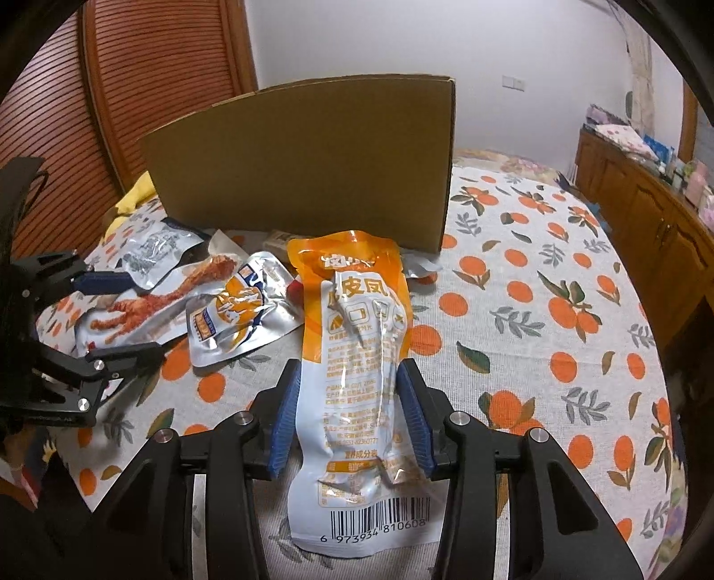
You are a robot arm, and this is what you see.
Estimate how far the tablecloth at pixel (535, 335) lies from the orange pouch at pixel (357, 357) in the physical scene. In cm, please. 11.1 cm
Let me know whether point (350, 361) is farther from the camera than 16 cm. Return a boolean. false
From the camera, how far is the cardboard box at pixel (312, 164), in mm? 170 mm
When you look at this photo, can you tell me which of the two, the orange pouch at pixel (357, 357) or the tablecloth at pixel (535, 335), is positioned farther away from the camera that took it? the tablecloth
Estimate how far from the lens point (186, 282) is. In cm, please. 17.4 cm
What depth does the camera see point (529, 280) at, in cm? 16.6 cm
